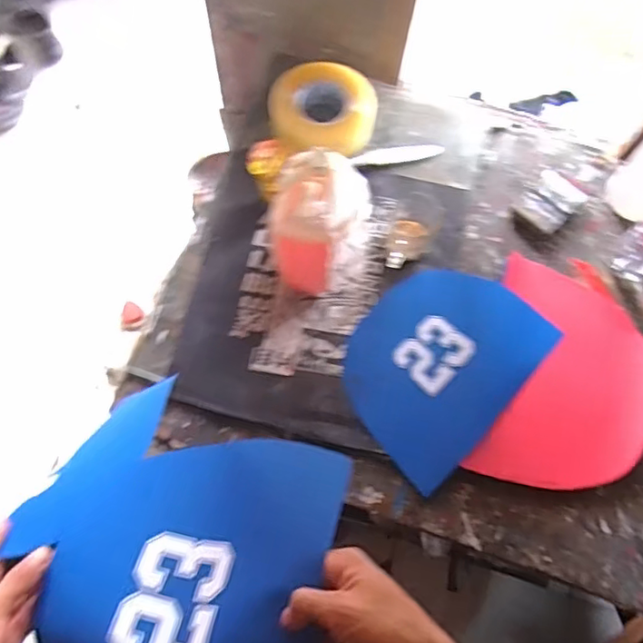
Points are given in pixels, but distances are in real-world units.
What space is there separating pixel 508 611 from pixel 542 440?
71.1 cm

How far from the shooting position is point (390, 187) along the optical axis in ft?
3.030

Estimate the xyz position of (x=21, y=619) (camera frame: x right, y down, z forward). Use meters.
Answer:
(-0.229, 0.227, 0.446)

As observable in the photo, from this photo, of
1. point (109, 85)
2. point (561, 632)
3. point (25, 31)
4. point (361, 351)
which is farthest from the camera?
point (109, 85)

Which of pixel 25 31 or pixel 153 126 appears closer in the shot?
pixel 25 31

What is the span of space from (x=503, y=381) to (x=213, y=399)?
397 mm

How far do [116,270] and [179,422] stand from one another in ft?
4.541

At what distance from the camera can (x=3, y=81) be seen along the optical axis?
1.630 metres

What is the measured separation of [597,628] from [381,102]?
1185 mm

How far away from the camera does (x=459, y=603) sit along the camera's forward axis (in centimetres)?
128.8

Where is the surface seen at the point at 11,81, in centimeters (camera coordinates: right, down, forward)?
(-87.2, -67.6, 164.4)

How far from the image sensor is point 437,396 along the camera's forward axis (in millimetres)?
796

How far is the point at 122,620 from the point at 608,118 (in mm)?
1271

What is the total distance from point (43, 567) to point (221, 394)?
0.370 metres

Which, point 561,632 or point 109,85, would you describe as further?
point 109,85

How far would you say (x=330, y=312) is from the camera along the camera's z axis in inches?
32.71

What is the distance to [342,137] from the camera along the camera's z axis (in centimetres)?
90.4

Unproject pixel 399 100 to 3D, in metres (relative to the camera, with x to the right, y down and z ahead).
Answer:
(0.125, -0.357, 0.944)

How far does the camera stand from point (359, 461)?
0.791m

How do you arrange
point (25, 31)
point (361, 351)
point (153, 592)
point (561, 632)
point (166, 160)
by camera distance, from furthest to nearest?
1. point (166, 160)
2. point (25, 31)
3. point (561, 632)
4. point (361, 351)
5. point (153, 592)

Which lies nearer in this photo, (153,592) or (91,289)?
(153,592)

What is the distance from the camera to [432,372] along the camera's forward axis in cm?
80.7

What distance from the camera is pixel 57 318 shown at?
1942 mm
